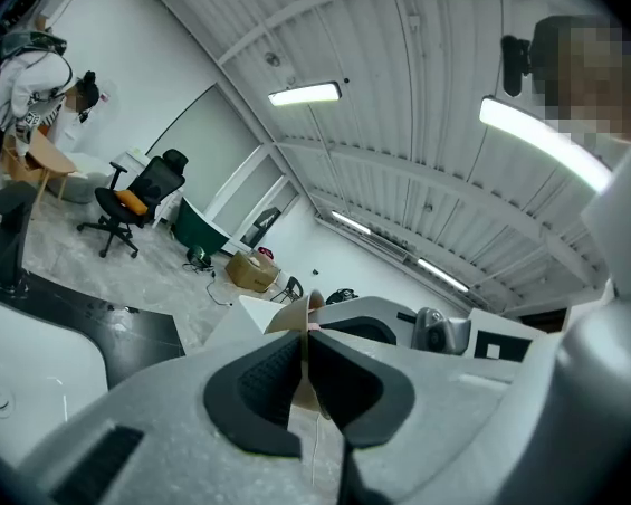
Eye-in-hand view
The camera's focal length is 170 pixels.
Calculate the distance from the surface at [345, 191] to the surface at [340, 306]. 12.8 feet
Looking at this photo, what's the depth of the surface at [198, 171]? 8.5 feet
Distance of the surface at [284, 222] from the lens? 15.5 feet
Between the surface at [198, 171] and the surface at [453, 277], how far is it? 18.2 feet
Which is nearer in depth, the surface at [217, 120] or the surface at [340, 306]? the surface at [340, 306]
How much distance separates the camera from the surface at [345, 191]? 12.2 feet
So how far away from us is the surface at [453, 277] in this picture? 9.9 feet
